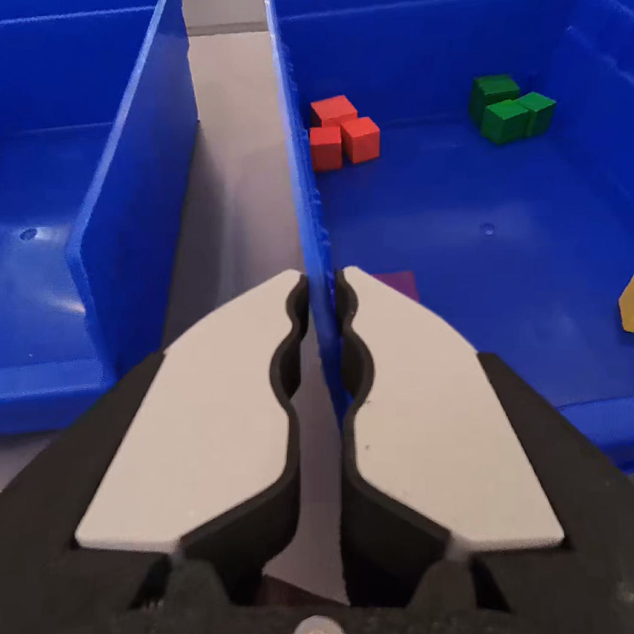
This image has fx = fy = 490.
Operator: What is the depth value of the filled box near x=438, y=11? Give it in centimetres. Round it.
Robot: 31 cm.
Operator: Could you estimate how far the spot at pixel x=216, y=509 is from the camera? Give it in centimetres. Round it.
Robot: 7 cm.
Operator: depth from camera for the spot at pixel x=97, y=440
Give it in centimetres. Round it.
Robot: 8 cm.
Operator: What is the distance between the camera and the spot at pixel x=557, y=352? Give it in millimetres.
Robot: 222 mm.
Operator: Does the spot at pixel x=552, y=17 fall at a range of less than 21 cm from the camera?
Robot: Nope.
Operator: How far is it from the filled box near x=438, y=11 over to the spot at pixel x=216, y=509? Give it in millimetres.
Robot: 337 mm.
